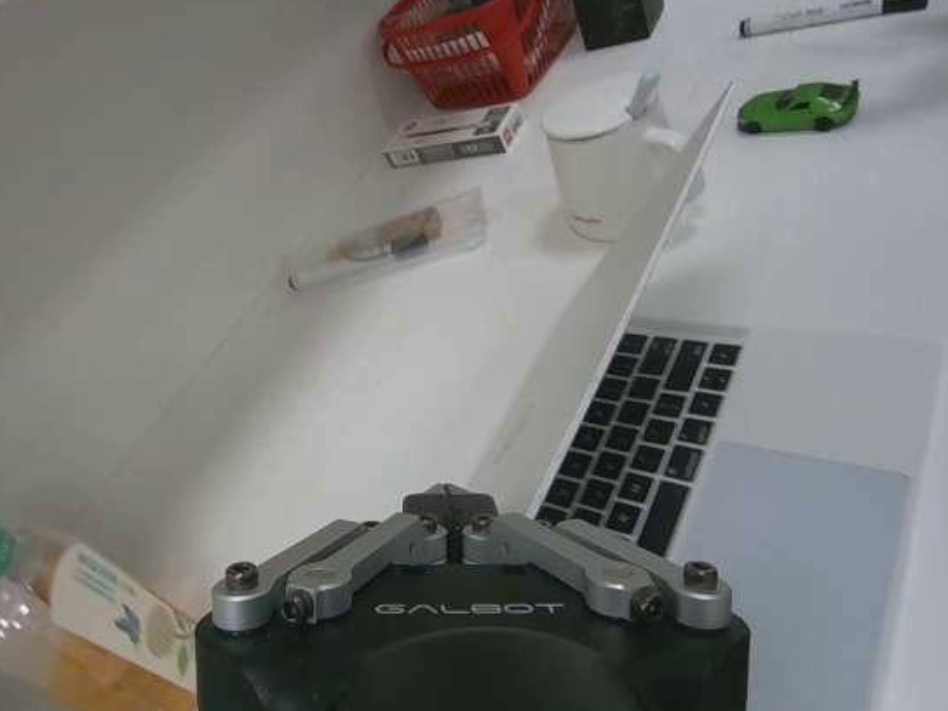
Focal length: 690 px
Input: In this image, is the tiny green toy car narrower than 0.8 in?
1: No
2: Yes
Output: 1
Input: Which is nearer to the camera, would you say: the small bottle or the tiny green toy car?
1: the small bottle
2: the tiny green toy car
Output: 1
